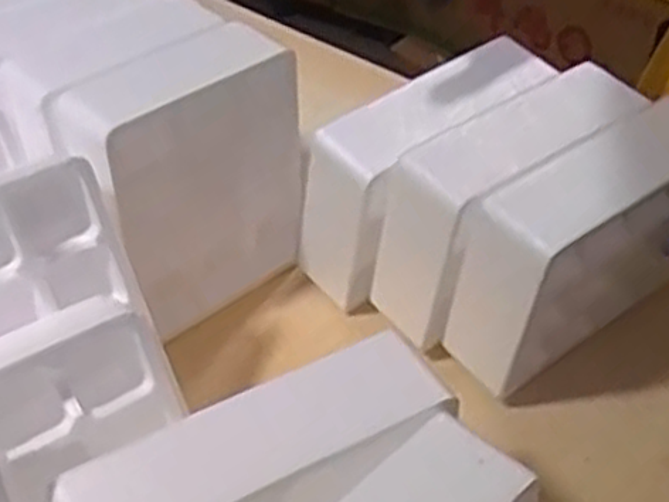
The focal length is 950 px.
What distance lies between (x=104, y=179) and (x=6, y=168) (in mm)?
72

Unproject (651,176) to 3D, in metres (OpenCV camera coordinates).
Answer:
(0.245, -0.057, 0.733)

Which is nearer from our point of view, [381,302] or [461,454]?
[461,454]

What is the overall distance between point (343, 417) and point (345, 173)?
0.25 m

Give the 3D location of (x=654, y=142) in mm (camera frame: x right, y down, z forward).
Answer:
(255, -87, 758)

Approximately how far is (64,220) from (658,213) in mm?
472

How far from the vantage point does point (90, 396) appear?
64.8 centimetres

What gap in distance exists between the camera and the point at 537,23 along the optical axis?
1.81m

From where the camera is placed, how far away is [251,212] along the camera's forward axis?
86.5cm

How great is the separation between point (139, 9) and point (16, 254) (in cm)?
29.5

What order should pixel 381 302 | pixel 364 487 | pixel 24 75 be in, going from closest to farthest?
pixel 364 487 < pixel 24 75 < pixel 381 302

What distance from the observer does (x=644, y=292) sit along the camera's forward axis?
34.91 inches

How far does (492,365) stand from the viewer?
77.7 centimetres

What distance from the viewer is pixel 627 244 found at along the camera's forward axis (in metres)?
0.78

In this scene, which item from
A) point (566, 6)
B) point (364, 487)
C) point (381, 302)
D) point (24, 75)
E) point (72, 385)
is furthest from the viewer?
point (566, 6)

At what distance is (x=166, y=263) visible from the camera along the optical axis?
0.84m

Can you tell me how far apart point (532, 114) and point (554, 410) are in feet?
0.83

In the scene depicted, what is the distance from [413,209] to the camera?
792 millimetres

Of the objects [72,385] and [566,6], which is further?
[566,6]

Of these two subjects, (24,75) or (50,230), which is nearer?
(50,230)

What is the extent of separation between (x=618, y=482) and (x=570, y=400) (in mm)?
83

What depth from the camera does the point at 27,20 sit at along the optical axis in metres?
0.87

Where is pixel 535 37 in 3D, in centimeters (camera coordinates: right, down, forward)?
(38.8, -41.2, 183.5)
